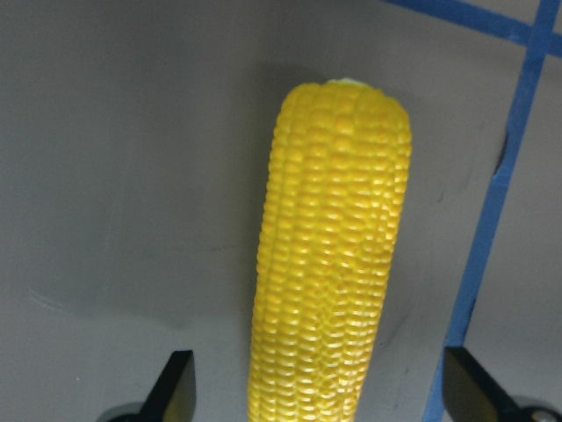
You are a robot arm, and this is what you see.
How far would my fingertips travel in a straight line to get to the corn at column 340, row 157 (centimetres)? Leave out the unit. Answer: 8.1
